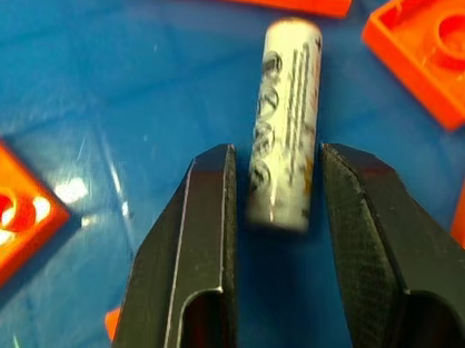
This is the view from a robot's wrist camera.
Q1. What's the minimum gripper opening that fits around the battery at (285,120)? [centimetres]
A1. My estimate is 1.5 centimetres.

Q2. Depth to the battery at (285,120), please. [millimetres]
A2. Roughly 100 millimetres.

